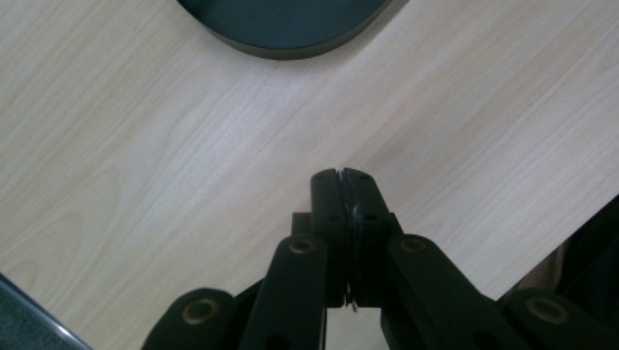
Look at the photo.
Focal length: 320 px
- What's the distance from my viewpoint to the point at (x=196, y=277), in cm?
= 22.3
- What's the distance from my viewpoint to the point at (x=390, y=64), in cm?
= 20.2
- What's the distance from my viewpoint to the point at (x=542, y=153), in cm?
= 20.9
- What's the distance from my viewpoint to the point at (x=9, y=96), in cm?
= 20.6
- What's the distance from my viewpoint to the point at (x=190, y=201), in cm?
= 21.5
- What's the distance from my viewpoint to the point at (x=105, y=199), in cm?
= 21.5
